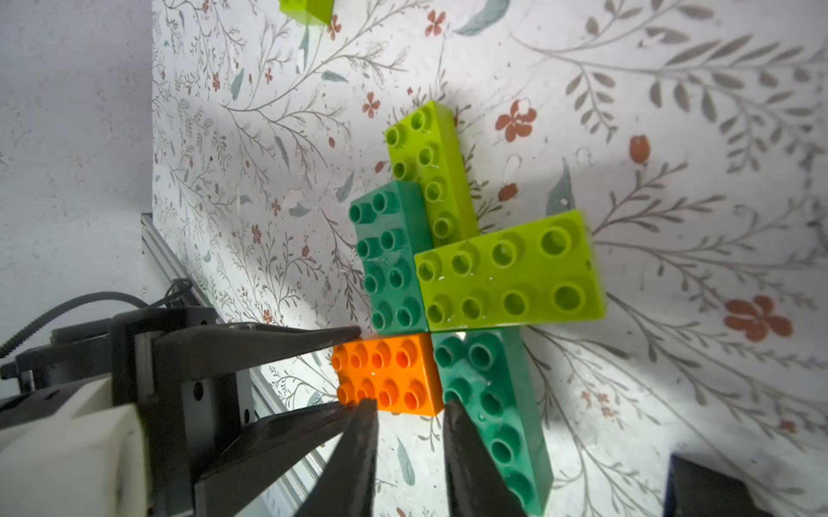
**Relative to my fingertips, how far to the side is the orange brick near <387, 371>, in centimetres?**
1.2 cm to the left

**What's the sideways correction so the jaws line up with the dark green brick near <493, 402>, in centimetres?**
3.0 cm to the right

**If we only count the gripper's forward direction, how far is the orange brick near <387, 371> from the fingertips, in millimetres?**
34 mm

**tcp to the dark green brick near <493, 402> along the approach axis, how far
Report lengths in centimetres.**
1.1 cm

